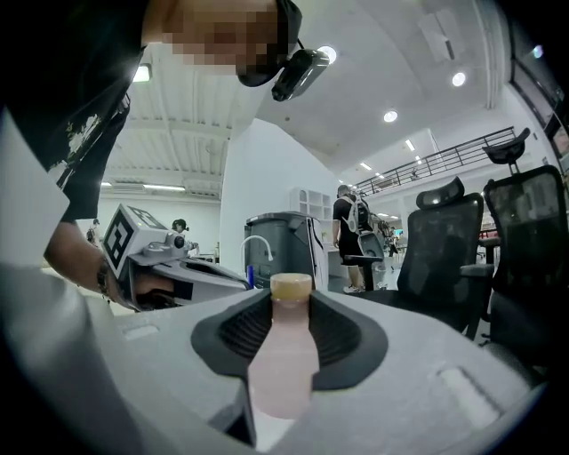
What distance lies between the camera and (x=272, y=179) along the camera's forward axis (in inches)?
98.91

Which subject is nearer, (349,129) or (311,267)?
(311,267)

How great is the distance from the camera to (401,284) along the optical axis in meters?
0.66

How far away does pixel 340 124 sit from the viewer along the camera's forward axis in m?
4.45

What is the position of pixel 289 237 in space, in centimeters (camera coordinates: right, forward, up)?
(2.3, 106.3, -9.6)

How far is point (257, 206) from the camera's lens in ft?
7.58

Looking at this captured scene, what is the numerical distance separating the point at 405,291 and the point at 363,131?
6.37 meters

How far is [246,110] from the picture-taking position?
4.269ft

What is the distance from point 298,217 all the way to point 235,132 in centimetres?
136.2

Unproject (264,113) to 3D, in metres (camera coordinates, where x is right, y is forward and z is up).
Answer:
(-0.802, 4.044, 4.095)

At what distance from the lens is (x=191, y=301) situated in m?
0.10

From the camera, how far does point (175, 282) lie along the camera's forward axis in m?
0.10

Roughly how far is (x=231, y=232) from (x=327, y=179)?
9.475 feet

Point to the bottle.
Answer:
(284, 355)

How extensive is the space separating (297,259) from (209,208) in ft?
13.94

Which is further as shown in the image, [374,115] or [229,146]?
[374,115]

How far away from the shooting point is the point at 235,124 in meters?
1.45

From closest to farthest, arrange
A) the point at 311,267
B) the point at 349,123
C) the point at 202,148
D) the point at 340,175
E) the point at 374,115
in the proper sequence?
1. the point at 311,267
2. the point at 202,148
3. the point at 374,115
4. the point at 349,123
5. the point at 340,175
